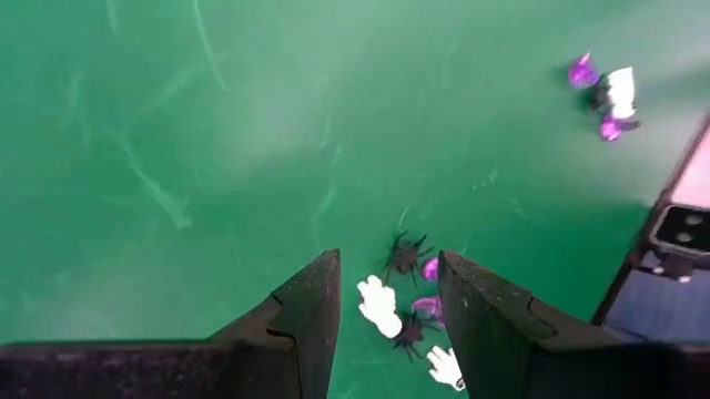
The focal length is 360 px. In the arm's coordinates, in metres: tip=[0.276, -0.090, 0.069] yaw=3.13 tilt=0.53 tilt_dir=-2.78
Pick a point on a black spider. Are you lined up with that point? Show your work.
Black spider: at (405, 255)
Spot straight below the gripper: (304, 220)
Offset right in the picture ≈ 0.060 m
Offset up in the picture ≈ -0.026 m
Picture right, in the arm's axes = (cos(yaw), sin(yaw)) = (cos(3.13), sin(3.13)) = (-1.000, 0.012)
Picture up, in the arm's axes = (-sin(yaw), cos(yaw)) = (-0.012, -1.000)
Move = offset right × picture right + offset up × picture up = 0.060 × (-1.000, 0.012) + (-0.026) × (-0.012, -1.000) = (-0.060, 0.027) m
Target = tip + move = (0.276, -0.090) + (-0.060, 0.027) = (0.216, -0.063) m
Distance to move = √((-0.060)² + 0.027²) = 0.066 m
Lined up (within 0.02 m)? 0.066 ≥ 0.02, so no
